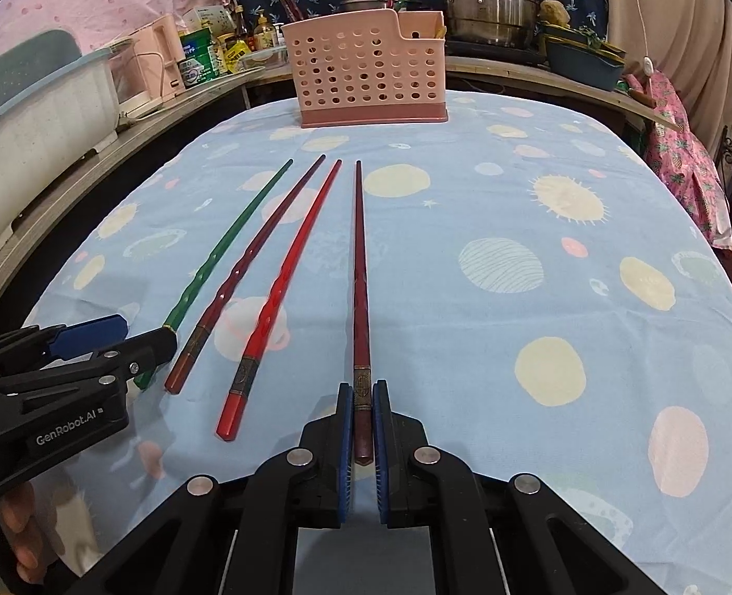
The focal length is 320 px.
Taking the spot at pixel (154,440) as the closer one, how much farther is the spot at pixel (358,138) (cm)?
19.3 cm.
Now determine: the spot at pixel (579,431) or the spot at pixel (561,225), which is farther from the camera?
The spot at pixel (561,225).
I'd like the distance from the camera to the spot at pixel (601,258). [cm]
16.4 cm.
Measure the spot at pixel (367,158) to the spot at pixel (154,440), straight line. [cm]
26.8 cm.
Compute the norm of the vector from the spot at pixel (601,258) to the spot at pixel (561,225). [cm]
3.7 cm.
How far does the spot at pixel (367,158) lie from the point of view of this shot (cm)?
27.4 cm.
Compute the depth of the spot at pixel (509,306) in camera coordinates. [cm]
15.0 cm.
